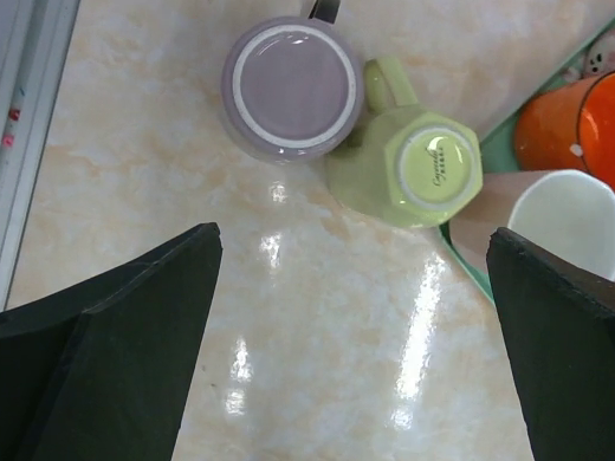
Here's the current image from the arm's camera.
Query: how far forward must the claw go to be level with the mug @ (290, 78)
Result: 13cm
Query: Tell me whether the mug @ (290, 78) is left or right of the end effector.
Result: left
